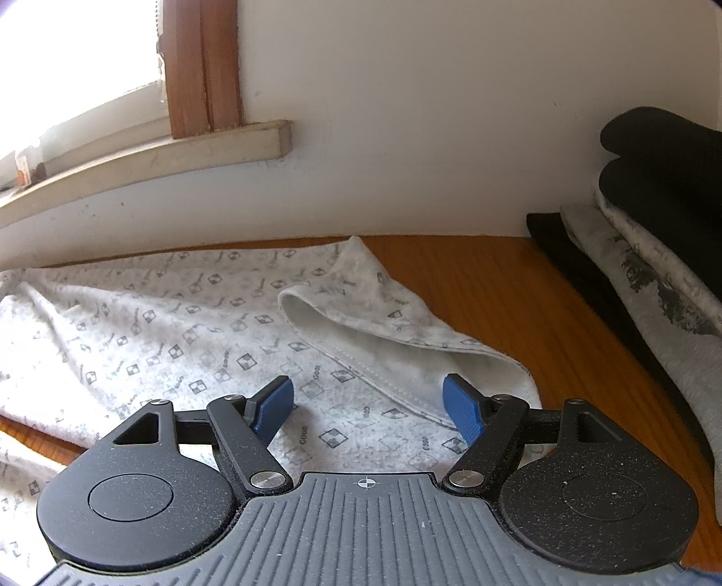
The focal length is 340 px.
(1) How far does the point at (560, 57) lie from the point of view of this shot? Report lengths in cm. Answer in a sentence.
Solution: The estimated depth of the point at (560, 57) from the camera is 21.2 centimetres.
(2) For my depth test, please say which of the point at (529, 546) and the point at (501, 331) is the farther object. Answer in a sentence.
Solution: Measured from the camera, the farther of the point at (529, 546) and the point at (501, 331) is the point at (501, 331).
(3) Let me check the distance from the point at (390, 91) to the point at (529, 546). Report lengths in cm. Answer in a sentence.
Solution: The vector from the point at (390, 91) to the point at (529, 546) has a length of 29.1 centimetres.
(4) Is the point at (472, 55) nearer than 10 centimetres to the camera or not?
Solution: Nope
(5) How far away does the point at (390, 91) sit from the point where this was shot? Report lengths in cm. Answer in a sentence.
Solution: The depth of the point at (390, 91) is 23.9 centimetres.
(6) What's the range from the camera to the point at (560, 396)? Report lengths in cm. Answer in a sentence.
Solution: Judging by eye, the point at (560, 396) is 16.4 centimetres from the camera.
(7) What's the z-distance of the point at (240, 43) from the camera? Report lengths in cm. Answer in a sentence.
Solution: From the viewpoint of this photo, the point at (240, 43) is 20.0 centimetres away.
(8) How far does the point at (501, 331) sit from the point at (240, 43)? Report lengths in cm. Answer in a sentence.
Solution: The distance from the point at (240, 43) to the point at (501, 331) is 29.9 centimetres.
